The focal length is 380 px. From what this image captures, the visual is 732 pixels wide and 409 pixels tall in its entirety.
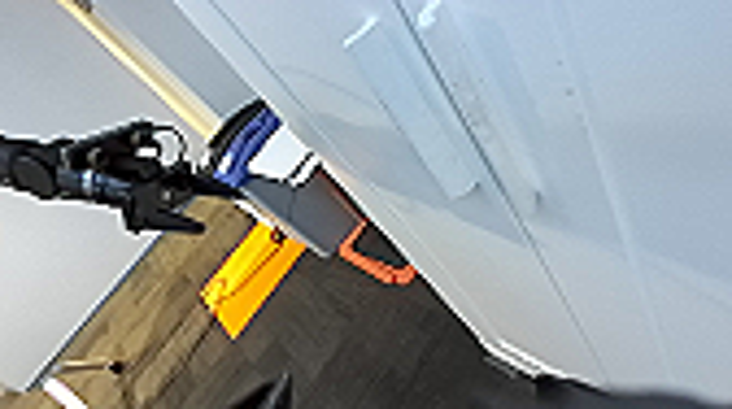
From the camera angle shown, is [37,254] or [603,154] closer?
[603,154]

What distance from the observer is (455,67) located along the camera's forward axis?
0.261 meters

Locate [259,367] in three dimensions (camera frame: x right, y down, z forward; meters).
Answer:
(-0.428, 0.713, 1.692)

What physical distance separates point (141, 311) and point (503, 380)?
251.8cm

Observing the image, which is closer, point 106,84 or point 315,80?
point 315,80

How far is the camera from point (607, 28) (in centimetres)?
19.4

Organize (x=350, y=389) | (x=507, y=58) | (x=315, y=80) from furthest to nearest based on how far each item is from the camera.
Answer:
(x=350, y=389) > (x=315, y=80) > (x=507, y=58)

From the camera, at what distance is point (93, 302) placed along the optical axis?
1.970 metres

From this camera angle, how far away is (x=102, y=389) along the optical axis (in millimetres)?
2292

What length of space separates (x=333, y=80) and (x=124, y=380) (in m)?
2.516

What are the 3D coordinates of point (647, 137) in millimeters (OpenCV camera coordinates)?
(178, -43, 231)

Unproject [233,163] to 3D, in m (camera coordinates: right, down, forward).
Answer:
(-0.525, -0.193, 1.636)

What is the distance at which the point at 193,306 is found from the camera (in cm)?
232.4

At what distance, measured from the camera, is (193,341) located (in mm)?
2089

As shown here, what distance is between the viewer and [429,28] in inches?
9.71

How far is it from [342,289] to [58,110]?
61.10 inches

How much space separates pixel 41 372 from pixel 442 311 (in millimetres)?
1989

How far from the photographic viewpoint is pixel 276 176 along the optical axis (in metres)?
1.319

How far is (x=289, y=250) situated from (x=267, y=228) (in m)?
0.351

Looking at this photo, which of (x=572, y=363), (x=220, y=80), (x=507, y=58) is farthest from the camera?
(x=220, y=80)

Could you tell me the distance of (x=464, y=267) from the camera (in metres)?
0.695

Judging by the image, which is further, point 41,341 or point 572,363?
point 41,341

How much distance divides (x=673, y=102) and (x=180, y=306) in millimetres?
2646
